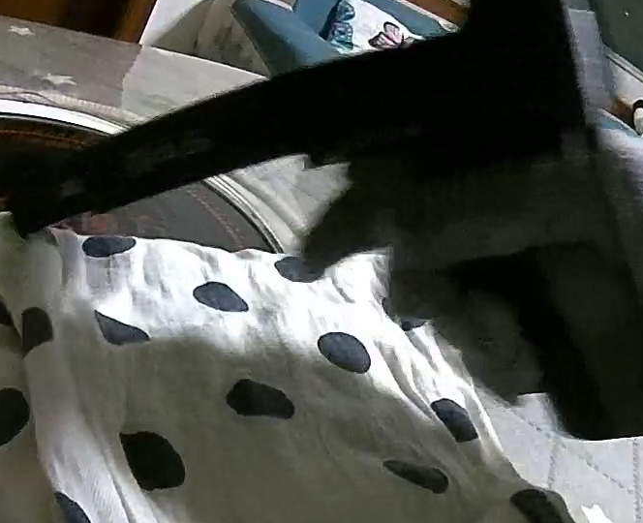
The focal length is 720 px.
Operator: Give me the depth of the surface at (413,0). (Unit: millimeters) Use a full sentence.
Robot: The surface at (413,0) sits 2809 mm from the camera.
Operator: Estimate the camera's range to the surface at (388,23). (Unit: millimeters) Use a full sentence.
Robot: The distance from the camera to the surface at (388,23) comes out to 2275 mm.
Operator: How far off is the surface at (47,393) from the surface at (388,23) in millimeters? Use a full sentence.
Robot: The straight-line distance between the surface at (388,23) and the surface at (47,393) is 2270 mm.
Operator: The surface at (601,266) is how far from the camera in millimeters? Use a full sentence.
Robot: The camera is separated from the surface at (601,266) by 190 mm.
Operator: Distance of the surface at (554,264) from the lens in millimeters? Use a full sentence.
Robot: In camera coordinates, the surface at (554,264) has a depth of 193 mm.
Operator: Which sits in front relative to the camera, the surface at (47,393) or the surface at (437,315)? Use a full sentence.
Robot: Between the surface at (437,315) and the surface at (47,393), the nearer to the camera turns out to be the surface at (47,393).
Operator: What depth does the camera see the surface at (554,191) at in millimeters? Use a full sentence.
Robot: The camera is separated from the surface at (554,191) by 179 mm.
